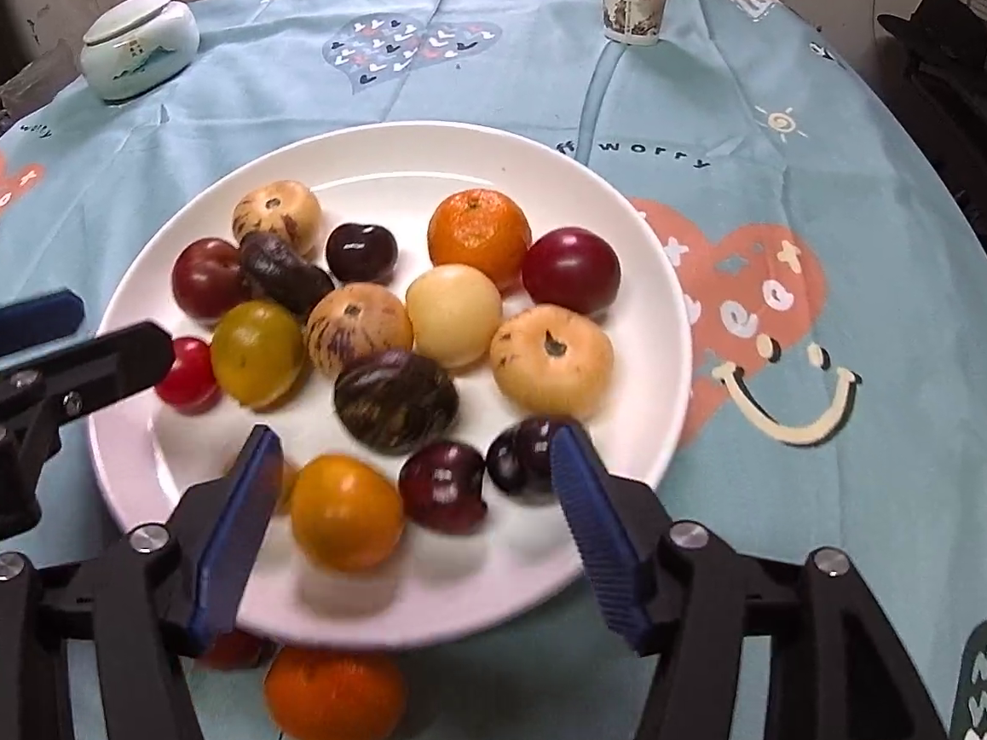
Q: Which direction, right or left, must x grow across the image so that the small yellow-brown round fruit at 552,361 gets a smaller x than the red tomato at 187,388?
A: left
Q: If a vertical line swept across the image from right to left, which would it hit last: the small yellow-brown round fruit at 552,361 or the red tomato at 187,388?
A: the red tomato
